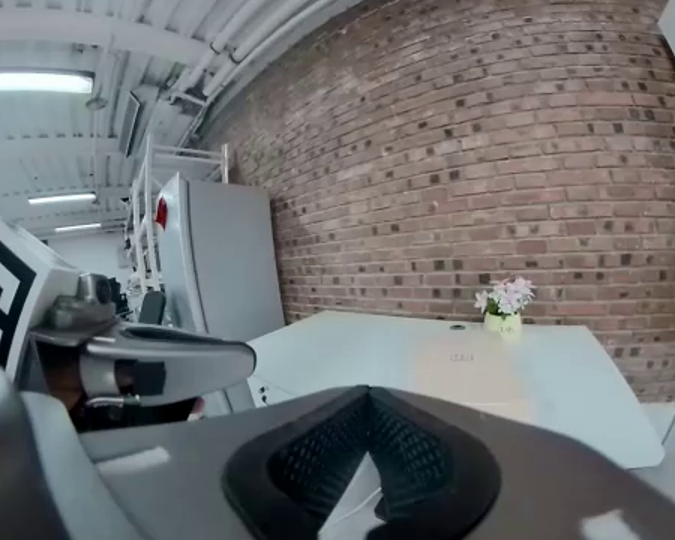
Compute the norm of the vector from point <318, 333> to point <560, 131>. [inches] Close to 47.4 in.
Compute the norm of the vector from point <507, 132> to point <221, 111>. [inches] Close to 94.5 in.
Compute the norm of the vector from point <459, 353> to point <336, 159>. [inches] Close to 40.5 in.
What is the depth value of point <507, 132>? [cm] It's roughly 60.5 cm from the lens.
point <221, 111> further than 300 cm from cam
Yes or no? no
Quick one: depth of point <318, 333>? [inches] Maybe 36.0 in.
